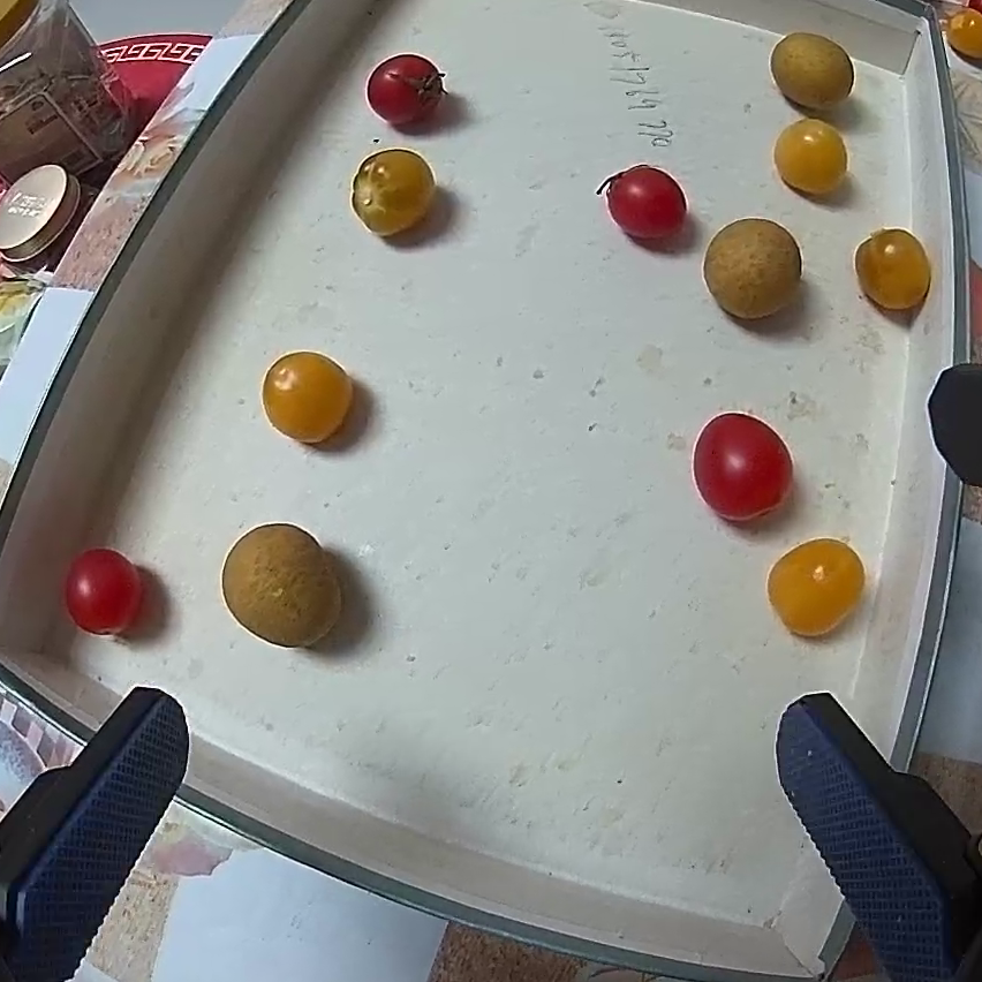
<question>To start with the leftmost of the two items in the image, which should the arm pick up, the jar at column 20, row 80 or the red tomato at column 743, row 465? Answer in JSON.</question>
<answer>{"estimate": "the jar"}</answer>
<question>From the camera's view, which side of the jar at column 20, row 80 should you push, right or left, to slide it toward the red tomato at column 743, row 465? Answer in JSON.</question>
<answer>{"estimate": "left"}</answer>
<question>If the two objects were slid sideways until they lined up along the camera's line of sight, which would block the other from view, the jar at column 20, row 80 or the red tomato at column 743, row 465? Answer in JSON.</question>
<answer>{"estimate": "the red tomato"}</answer>
